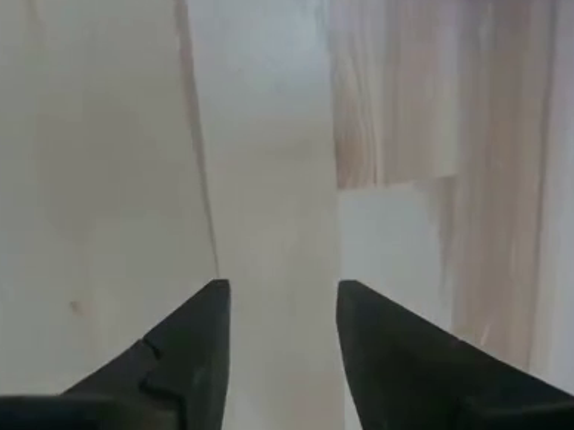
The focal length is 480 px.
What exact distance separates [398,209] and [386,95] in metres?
0.040

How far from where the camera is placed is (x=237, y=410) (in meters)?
0.182

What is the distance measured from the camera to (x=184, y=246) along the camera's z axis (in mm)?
161

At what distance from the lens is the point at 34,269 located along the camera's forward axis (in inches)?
5.95

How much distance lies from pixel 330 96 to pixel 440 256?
7.3cm

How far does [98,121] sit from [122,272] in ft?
0.166

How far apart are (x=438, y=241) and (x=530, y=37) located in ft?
0.248

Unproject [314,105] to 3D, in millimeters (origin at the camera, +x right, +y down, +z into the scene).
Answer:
(8, -36, 159)

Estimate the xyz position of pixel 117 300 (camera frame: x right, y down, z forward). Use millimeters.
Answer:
(-58, 30, 160)

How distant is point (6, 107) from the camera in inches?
5.39

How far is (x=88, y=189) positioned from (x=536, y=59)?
6.19 inches

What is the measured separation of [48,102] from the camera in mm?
139

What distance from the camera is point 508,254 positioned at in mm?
191

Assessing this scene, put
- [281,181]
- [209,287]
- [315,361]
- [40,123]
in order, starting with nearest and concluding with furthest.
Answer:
1. [209,287]
2. [40,123]
3. [281,181]
4. [315,361]

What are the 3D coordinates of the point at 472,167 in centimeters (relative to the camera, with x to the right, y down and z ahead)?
(6.5, -1.7, 17.8)

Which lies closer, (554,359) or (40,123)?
(40,123)

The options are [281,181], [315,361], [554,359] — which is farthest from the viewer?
[554,359]

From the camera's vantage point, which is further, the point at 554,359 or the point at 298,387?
the point at 554,359

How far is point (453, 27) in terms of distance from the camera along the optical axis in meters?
0.163

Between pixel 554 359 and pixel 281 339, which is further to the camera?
pixel 554 359

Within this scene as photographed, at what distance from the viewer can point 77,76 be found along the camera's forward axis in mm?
139

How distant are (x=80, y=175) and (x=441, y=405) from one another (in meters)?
0.125

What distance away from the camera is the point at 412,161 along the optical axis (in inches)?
6.77
